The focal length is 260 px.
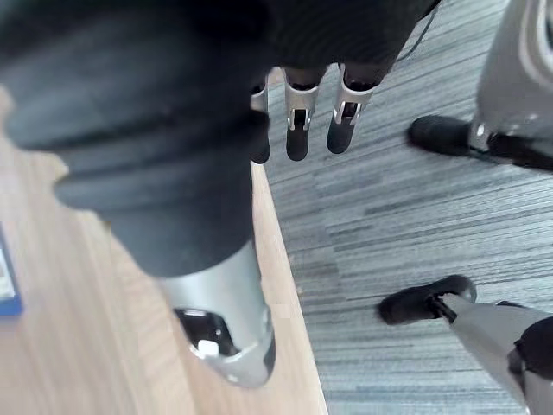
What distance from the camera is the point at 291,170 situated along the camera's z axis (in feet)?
2.091

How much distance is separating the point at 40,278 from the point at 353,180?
552 millimetres

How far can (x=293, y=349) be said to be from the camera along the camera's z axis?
0.619 m

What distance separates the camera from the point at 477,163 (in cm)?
50.7

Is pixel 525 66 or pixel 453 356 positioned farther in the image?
pixel 453 356

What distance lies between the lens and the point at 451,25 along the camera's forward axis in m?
0.499

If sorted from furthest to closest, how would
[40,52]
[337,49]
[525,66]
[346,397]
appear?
[346,397]
[525,66]
[337,49]
[40,52]

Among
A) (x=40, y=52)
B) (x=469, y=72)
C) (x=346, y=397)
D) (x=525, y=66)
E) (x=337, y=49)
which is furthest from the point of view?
(x=346, y=397)

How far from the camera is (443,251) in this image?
0.543 metres

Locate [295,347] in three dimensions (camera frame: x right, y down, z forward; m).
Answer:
(0.064, 0.306, 0.617)

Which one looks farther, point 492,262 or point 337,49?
point 492,262

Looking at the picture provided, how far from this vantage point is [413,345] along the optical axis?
1.914 ft

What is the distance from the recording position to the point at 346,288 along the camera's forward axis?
621 mm

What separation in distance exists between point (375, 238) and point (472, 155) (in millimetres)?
238

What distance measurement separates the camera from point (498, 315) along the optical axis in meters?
0.333

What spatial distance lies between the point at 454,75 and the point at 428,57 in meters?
0.063

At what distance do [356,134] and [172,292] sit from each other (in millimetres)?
600

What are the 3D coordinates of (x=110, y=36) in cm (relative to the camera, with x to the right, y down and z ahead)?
(-2.0, -2.4, 3.4)

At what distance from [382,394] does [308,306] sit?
0.852 ft

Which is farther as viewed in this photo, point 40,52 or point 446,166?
point 446,166

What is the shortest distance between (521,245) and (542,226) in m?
0.049

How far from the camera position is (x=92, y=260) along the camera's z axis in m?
0.236

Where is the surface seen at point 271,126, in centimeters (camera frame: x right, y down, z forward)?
(0.9, -22.3, 64.3)
